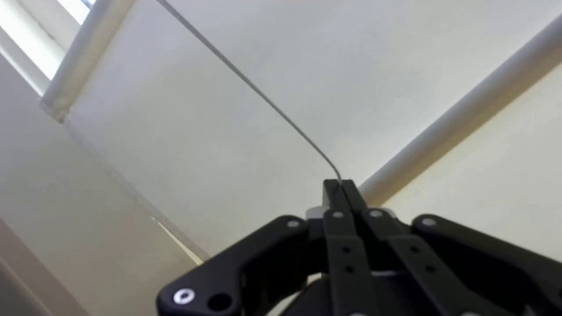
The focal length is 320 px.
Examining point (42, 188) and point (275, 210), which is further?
point (42, 188)

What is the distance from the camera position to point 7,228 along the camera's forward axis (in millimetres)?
358

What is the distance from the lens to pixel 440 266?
0.295ft

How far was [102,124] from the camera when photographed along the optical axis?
27.2cm

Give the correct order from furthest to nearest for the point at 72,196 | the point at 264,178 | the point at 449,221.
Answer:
1. the point at 72,196
2. the point at 264,178
3. the point at 449,221

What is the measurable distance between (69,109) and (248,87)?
0.160 metres

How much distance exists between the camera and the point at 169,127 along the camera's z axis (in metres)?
0.257

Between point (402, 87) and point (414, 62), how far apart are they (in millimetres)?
16

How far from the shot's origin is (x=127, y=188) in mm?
287

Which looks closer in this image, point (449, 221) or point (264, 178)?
point (449, 221)

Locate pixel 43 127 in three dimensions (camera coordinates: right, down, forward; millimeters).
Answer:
(-231, -31, 312)

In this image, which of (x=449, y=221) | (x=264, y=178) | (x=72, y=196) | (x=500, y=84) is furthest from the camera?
(x=72, y=196)

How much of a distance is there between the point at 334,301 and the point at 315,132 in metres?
0.160

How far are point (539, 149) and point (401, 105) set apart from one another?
0.276ft

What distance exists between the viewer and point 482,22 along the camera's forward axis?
0.609ft

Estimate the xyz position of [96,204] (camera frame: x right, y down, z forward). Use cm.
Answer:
(-18.0, 4.4, 31.2)

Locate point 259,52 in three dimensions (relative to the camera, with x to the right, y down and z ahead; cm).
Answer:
(-1.6, -7.4, 22.2)

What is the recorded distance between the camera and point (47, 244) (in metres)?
0.342

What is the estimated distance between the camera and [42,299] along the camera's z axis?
0.377 meters

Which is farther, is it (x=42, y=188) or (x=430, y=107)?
(x=42, y=188)

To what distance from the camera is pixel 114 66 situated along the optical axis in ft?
0.843

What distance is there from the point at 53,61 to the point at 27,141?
0.286 ft

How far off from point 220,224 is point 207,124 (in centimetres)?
8.2
